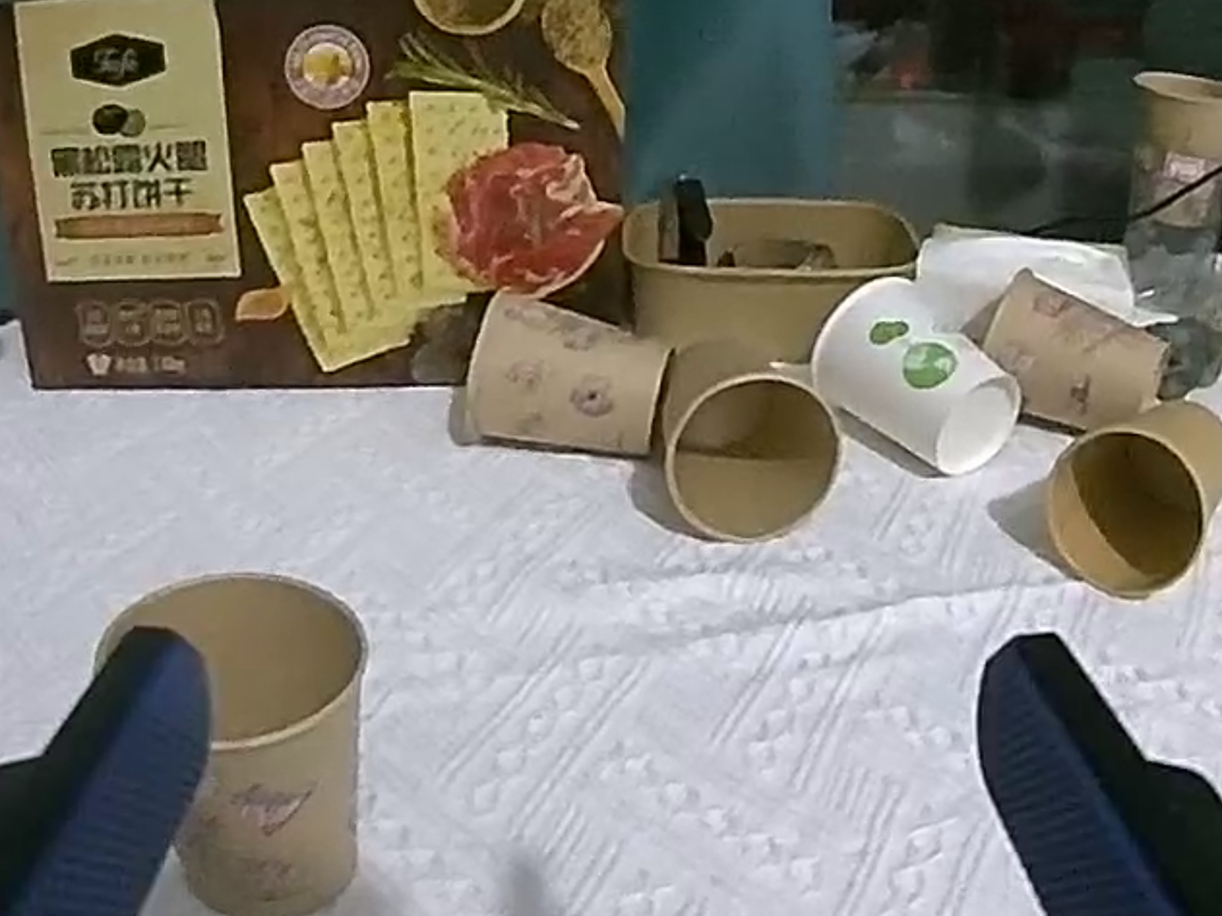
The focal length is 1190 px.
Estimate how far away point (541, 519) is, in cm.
51.0
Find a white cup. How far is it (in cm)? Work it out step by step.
Position in the image: (895, 365)
Edges: (835, 308), (994, 456)
Size in pixels = √((994 − 835)² + (456 − 308)²) = 217 px
Physical size ≈ 10.3 cm
Distance from the camera = focal length × physical size ÷ size in pixels = 1190 × 10.3 ÷ 217 = 56.5 cm
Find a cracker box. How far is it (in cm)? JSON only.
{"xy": [281, 130], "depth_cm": 56.8}
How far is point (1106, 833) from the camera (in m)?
0.08
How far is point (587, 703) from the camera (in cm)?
40.0
